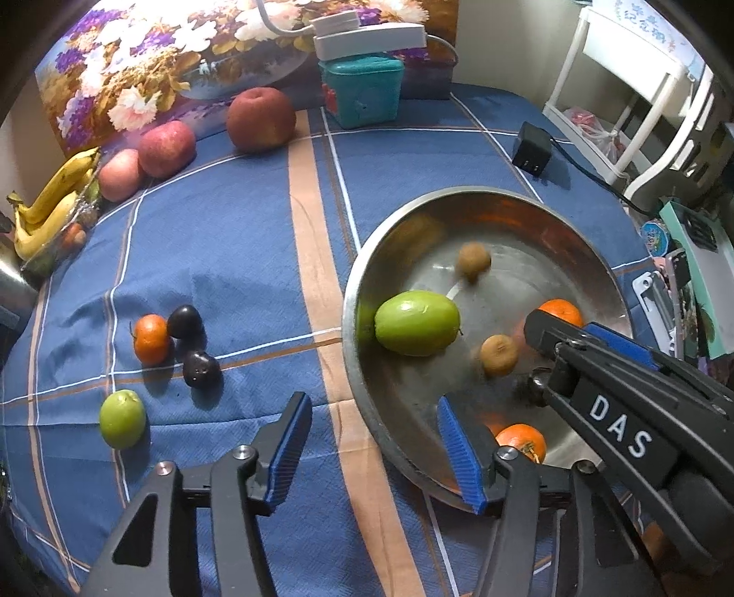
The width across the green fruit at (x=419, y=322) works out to 2.0 inches.
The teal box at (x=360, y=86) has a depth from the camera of 8.6 inches.
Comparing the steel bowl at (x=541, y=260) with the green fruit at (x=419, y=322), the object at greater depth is the steel bowl.
